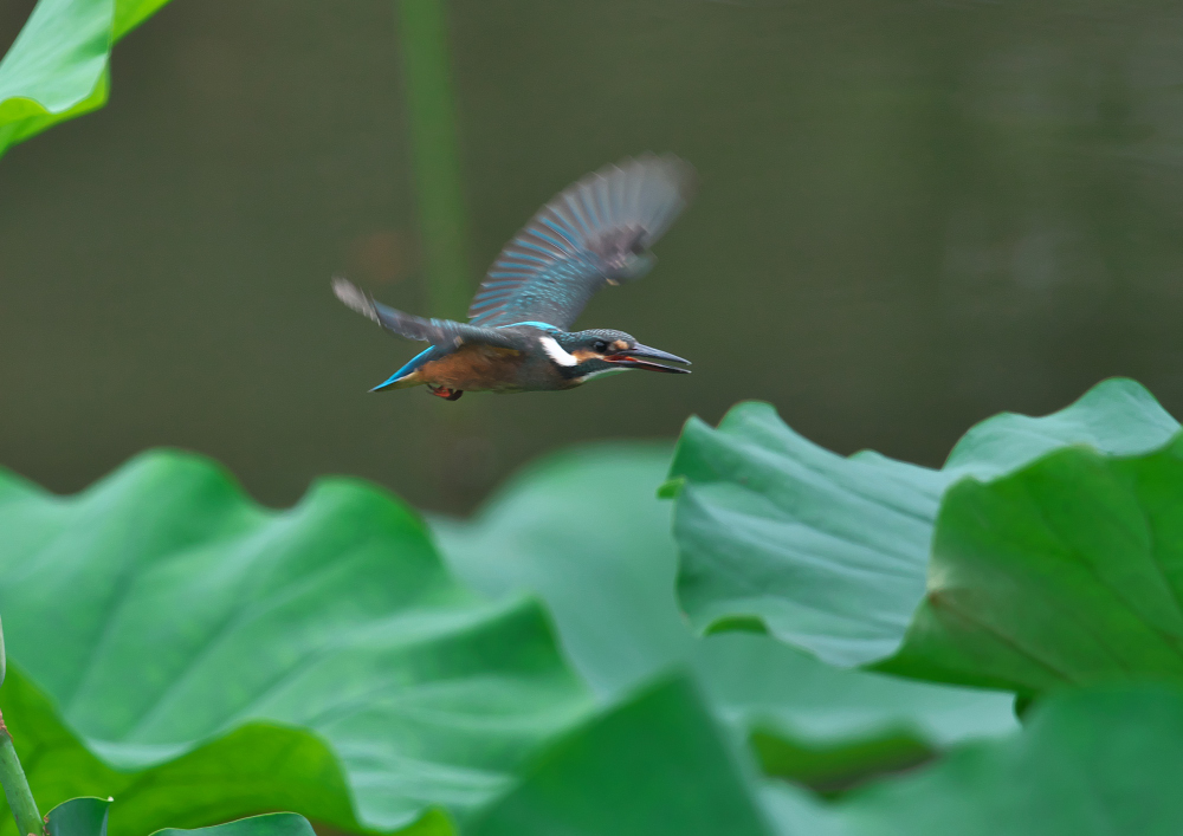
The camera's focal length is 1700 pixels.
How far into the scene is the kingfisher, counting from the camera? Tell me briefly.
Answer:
83.1 cm from the camera.
